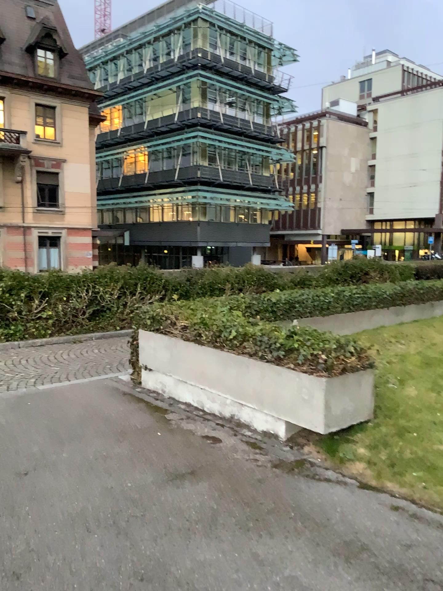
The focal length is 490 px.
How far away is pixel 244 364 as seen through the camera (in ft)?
14.0

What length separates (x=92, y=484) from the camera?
3.19 m

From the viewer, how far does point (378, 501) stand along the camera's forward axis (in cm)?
292

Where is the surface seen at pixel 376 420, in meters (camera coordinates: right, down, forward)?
(1.27, 1.07, 4.00)

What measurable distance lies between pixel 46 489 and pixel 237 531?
131 cm

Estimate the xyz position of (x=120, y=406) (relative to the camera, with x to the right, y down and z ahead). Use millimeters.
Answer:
(-997, 1162, 4855)

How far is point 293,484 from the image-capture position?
3.16 m

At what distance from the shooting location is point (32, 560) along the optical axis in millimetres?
2422

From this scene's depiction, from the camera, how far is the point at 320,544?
2494 mm

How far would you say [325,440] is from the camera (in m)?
3.78

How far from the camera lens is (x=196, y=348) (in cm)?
481

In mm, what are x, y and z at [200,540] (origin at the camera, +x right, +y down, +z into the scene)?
(-104, 1316, 2568)

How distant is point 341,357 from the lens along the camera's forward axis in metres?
3.81

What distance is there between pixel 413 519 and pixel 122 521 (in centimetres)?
162

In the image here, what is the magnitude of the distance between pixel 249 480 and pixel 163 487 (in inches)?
22.1
